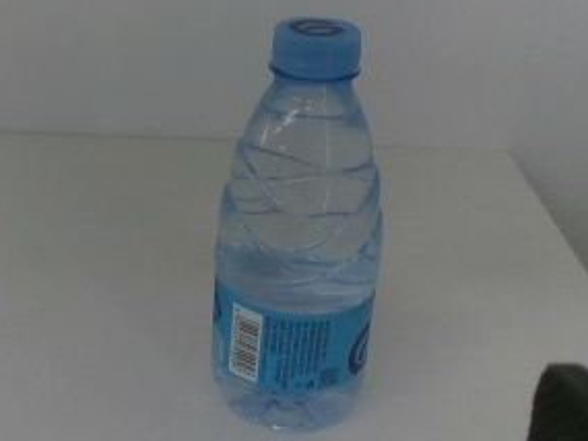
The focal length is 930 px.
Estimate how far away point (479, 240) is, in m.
0.534
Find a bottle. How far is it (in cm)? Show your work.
Position in the image: (302, 211)
Edges: (280, 429), (321, 19)
Span in the image = √((321 − 280)² + (429 − 19)²) = 412 px
Real span ≈ 16.4 cm
Depth = focal length × real span ÷ span in the image = 930 × 16.4 ÷ 412 = 37.0 cm
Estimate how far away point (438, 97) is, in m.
0.621
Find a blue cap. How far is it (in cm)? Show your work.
Position in the image: (314, 42)
Edges: (272, 46), (360, 52)
Span in the image = √((360 − 272)² + (52 − 46)²) = 88 px
Real span ≈ 3.1 cm
Depth = focal length × real span ÷ span in the image = 930 × 3.1 ÷ 88 = 32.8 cm
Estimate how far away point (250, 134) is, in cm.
35.5
